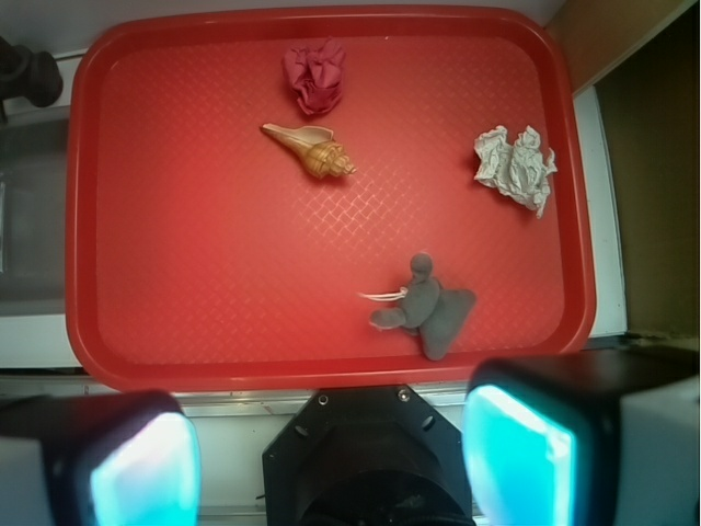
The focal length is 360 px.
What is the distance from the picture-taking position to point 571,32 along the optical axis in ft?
0.916

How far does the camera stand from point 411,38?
306 millimetres

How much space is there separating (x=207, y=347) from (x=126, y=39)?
27.4 centimetres

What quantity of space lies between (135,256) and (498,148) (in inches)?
11.87

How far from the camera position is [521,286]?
11.37 inches

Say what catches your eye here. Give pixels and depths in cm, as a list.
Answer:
- white paper (515, 167): 26.8 cm

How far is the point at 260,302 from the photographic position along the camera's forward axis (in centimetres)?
28.7

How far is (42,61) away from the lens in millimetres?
287

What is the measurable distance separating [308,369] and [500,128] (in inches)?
9.25

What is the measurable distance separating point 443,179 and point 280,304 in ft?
0.547

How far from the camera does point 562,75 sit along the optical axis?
0.289 m

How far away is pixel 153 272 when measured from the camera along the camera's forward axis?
289mm

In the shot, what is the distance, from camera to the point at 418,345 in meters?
0.284

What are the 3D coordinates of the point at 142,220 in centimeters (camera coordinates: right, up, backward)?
(-15.6, 3.9, -29.2)

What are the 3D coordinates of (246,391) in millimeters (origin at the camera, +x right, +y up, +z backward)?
(-69, -99, -288)
